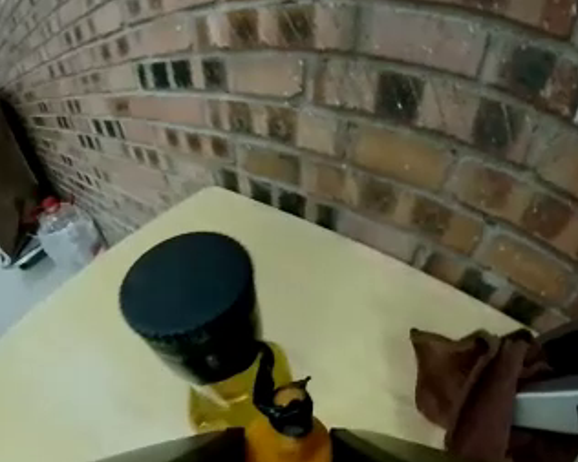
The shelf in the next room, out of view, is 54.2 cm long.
Prompt: Tell me: the yellow bench near (59, 371) or the point at (55, 240), which is nearer the camera?
Response: the yellow bench near (59, 371)

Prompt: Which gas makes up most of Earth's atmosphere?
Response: Nitrogen

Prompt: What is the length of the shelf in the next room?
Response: 54.2 cm

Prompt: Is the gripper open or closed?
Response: It looks partly open, around an orange object.

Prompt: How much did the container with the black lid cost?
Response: Can't tell from a photo.

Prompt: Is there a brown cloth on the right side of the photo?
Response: Yes, a brown cloth is on the right side.

